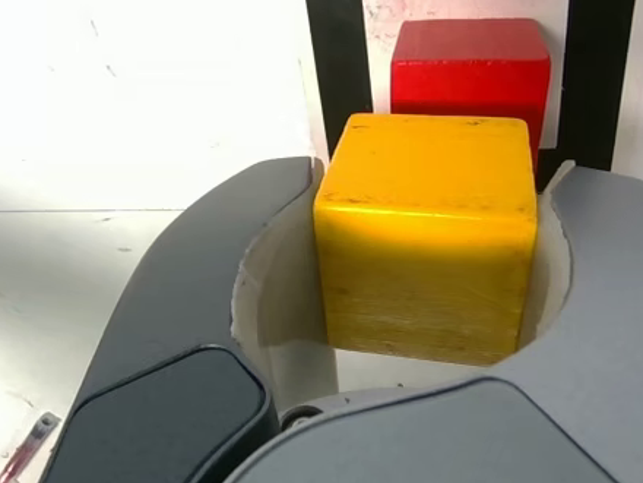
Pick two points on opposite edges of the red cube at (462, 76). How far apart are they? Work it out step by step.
Real size ≈ 4.0 cm
Opposite edges: (390, 64), (549, 92)
Size in the image = sqrt((549 - 390)^2 + (92 - 64)^2) = 161 px
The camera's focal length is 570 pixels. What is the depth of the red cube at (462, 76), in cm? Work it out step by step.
Depth = focal length * real size / size in the image = 570 * 4.0 / 161 = 14.2 cm
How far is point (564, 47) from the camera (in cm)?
17.5
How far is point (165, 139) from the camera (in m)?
0.221
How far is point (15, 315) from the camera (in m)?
0.300
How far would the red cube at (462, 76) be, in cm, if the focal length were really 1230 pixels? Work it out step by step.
Depth = focal length * real size / size in the image = 1230 * 4.0 / 161 = 30.6 cm
